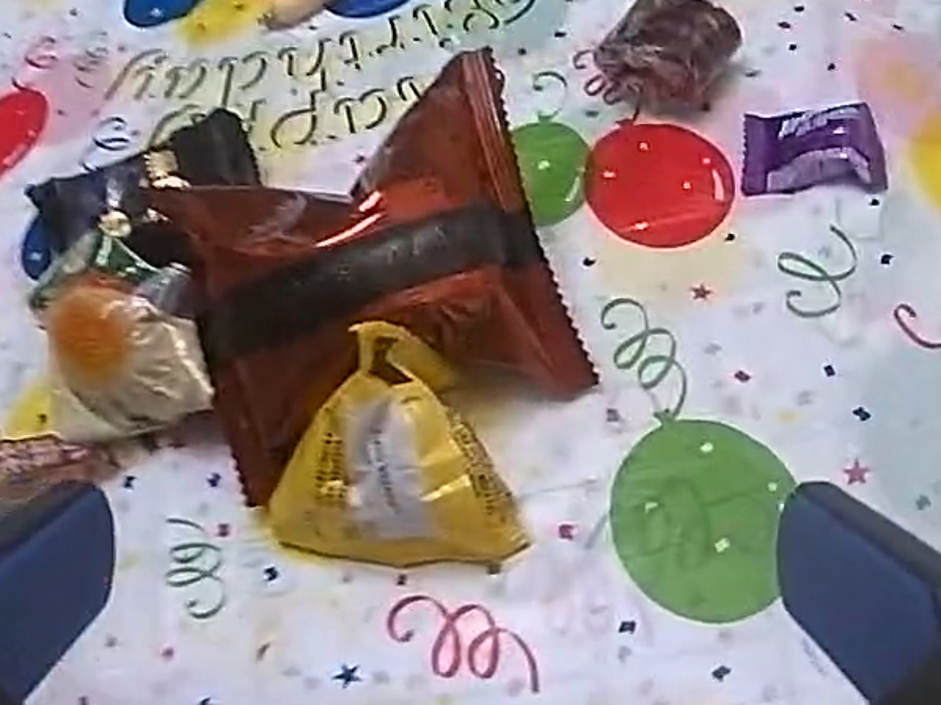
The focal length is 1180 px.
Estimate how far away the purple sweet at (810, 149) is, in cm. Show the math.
True span ≈ 4.0 cm
Edges: (741, 150), (883, 148)
Apparent span = √((883 − 741)² + (150 − 148)²) = 142 px
Depth = focal length × true span / apparent span = 1180 × 4.0 / 142 = 33.2 cm
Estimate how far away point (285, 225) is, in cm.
26.9
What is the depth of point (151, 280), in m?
0.290
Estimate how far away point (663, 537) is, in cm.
25.1
